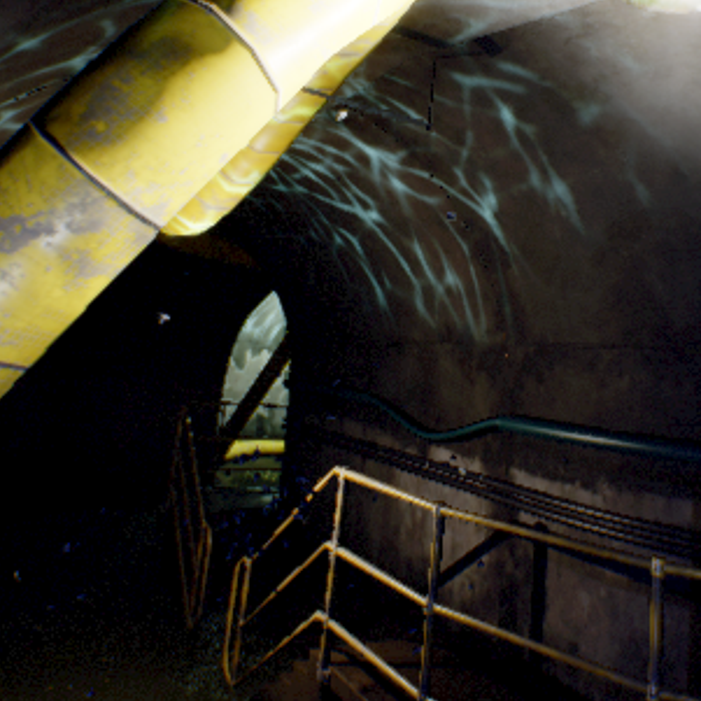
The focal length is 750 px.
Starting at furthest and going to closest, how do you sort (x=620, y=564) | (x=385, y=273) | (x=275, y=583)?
(x=275, y=583), (x=385, y=273), (x=620, y=564)

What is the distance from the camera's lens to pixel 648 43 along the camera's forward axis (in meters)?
3.48

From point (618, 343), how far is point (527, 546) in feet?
5.84

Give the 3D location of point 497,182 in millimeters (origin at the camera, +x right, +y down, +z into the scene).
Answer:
(1062, -1206, 5129)

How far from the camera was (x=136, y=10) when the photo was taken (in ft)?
12.4

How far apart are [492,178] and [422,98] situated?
778 millimetres

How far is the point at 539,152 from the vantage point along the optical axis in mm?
4567

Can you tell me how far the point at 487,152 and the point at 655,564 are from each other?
2825 millimetres

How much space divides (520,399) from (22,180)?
15.1 ft

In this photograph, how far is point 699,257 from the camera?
4.26 meters

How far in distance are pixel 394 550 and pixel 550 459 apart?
2.53m

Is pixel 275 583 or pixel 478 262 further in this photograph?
pixel 275 583

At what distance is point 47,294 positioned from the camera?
76.7 inches

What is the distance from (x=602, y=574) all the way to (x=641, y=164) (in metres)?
2.69

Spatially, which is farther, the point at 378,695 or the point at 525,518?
the point at 525,518

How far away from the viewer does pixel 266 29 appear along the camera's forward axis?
191 cm

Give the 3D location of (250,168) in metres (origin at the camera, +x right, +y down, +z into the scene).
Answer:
(-0.66, -1.25, 5.02)

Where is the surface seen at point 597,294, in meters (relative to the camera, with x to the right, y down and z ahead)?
(1.68, -0.38, 4.88)

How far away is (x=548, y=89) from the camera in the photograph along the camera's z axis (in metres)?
4.10

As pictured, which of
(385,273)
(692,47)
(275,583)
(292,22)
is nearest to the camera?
(292,22)

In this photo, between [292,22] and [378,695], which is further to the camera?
[378,695]

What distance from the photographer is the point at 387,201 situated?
6.51 m

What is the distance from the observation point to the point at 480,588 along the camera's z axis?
20.5 feet
